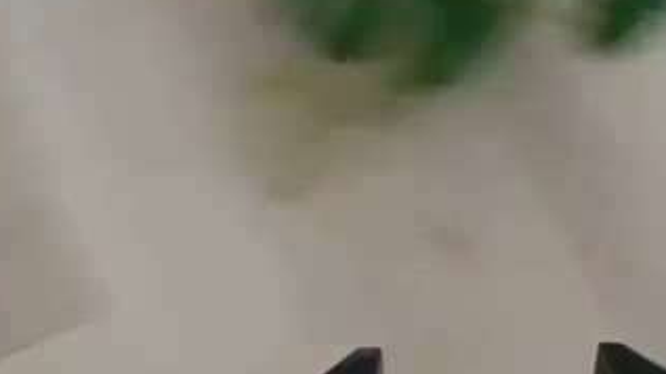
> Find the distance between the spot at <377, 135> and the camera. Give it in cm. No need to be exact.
Maybe 23 cm.
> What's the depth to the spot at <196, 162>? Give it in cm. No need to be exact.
21 cm.
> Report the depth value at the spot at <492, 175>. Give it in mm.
Close to 237 mm.
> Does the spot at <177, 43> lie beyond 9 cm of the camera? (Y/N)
Y
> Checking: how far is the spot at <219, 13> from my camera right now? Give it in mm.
Maybe 232 mm.
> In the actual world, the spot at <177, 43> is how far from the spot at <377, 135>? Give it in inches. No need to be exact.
Close to 3 in.
